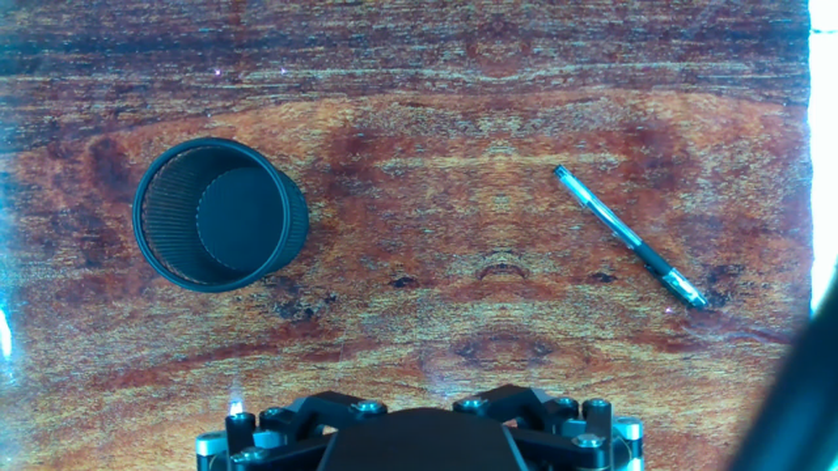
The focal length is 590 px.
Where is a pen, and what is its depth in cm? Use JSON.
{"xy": [668, 275], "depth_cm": 44.5}
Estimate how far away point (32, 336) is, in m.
0.445
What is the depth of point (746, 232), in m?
0.453
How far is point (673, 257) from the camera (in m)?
0.452
